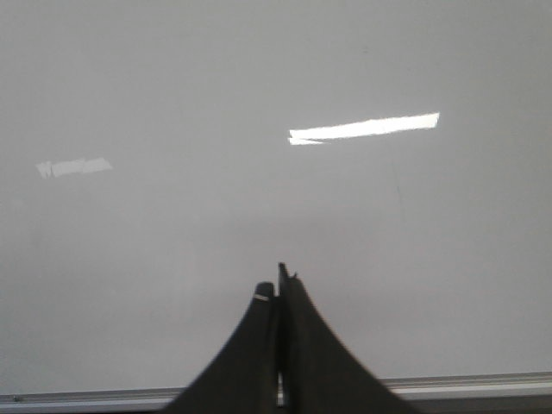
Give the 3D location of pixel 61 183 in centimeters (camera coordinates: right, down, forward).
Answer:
(-18.7, -1.2, 37.8)

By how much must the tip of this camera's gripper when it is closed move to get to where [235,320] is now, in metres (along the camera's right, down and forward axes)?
(-0.036, 0.075, 0.252)

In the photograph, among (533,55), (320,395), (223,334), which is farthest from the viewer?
(223,334)

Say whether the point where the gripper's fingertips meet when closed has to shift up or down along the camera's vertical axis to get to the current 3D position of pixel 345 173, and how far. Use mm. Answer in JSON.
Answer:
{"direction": "up", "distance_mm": 51}

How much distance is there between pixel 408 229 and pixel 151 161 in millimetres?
221

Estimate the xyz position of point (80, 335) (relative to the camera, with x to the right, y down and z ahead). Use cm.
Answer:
(-17.5, 12.6, 38.9)

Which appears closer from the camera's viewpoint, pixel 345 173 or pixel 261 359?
pixel 261 359

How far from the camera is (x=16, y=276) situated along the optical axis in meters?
0.389

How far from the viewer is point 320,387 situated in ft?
0.220

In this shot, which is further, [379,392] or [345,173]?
[345,173]

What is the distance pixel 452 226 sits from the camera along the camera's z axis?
0.332m

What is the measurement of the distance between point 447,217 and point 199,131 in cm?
21.1

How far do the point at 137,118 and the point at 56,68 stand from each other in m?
0.086

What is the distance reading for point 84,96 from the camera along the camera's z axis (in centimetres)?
37.2

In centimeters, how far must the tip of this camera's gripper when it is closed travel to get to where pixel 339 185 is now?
23.4

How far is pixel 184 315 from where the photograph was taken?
1.224 feet

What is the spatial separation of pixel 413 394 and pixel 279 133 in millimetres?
232

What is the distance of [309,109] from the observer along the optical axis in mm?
343

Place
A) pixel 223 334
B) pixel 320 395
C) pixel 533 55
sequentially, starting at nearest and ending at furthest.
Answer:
pixel 320 395
pixel 533 55
pixel 223 334

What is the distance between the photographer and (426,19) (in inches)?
12.87

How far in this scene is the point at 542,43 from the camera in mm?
316

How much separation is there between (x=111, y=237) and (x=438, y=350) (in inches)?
11.39

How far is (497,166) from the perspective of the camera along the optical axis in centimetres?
32.5

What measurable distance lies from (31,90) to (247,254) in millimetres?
239

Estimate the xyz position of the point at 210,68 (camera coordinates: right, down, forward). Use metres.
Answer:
(-0.052, -0.107, 0.354)

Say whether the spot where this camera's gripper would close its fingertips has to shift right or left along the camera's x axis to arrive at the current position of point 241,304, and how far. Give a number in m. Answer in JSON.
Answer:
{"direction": "left", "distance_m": 0.031}
